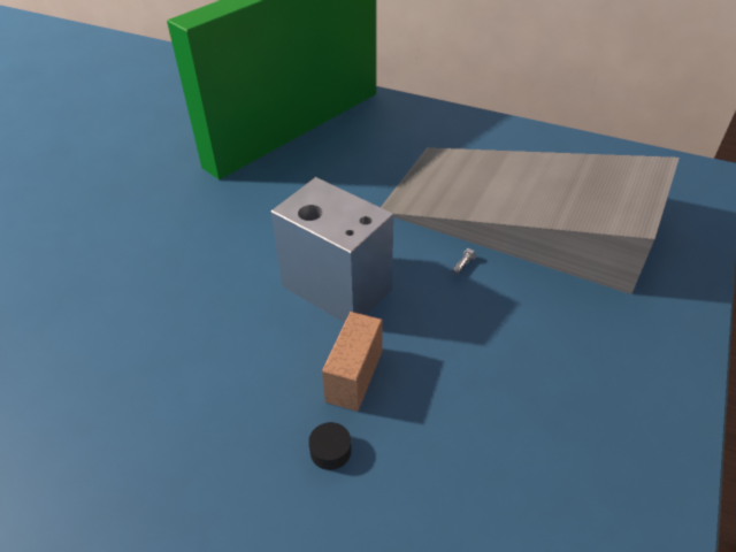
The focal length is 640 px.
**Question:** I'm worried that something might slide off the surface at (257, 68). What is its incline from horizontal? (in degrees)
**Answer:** 90

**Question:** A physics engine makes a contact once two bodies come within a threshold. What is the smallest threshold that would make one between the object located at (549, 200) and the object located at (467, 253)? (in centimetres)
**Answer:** 1.6

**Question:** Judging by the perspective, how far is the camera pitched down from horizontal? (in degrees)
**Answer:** 46

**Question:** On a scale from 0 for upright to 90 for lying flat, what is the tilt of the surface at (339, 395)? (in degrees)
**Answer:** 0

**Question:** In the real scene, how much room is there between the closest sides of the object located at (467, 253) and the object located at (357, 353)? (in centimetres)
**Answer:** 9.1

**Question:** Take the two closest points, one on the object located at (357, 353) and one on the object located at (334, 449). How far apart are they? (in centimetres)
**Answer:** 1.8

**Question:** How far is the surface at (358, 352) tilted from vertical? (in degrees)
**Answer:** 90

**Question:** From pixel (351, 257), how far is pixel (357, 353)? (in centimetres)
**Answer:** 6.1

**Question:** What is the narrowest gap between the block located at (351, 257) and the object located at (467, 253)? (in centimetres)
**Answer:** 4.8

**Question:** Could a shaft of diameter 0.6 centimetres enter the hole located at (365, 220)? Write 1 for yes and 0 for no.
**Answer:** 1

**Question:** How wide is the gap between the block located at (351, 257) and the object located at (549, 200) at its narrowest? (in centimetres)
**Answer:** 6.6

